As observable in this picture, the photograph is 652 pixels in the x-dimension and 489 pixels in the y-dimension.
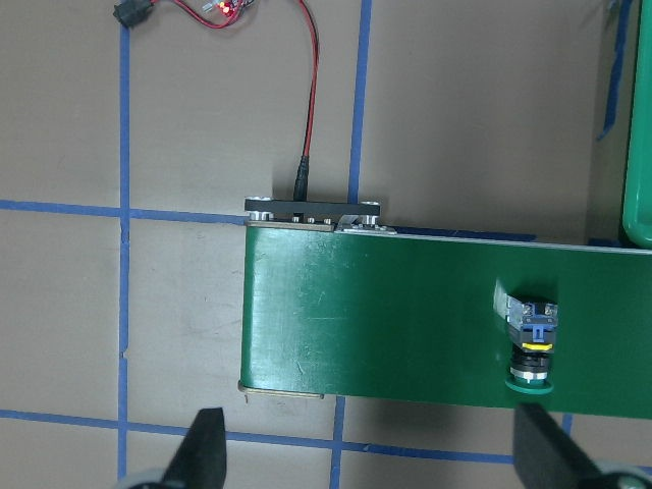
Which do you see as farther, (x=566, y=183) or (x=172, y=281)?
(x=172, y=281)

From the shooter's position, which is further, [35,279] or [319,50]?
[35,279]

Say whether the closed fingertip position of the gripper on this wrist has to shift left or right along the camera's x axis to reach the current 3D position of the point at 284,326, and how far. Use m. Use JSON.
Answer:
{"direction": "left", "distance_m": 0.052}

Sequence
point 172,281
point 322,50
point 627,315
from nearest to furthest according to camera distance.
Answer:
point 627,315 → point 322,50 → point 172,281

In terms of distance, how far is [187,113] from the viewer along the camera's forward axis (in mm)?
481

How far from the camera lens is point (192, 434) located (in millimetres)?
127

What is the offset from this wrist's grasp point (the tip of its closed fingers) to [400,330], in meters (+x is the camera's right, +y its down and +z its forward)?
(0.052, 0.017, 0.259)

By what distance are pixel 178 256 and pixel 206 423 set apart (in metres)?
0.389

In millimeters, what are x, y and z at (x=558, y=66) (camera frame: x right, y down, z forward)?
(223, -174, 456)

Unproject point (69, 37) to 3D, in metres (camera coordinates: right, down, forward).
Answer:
(-0.263, -0.213, 0.478)

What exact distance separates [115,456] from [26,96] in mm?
403

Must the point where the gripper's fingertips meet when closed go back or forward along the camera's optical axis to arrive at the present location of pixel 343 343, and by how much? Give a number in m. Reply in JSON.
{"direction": "forward", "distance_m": 0.263}

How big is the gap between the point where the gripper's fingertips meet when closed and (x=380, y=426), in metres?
0.378

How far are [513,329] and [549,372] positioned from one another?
57 mm

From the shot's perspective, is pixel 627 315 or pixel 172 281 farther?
pixel 172 281

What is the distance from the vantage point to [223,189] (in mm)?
489

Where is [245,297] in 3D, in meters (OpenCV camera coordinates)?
(-0.076, 0.047, 0.430)

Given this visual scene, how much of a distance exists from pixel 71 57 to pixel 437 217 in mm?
407

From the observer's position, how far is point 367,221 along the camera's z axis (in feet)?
1.460

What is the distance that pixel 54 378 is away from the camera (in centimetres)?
52.5

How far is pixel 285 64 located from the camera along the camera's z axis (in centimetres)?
47.0

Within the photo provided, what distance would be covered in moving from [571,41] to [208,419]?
0.483 m

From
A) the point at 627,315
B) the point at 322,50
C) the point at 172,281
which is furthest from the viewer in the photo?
the point at 172,281

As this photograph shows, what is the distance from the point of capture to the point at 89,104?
0.486 metres

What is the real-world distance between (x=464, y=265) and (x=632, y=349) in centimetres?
16.7

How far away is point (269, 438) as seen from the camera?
1.700 feet

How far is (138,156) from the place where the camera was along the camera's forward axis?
0.490 metres
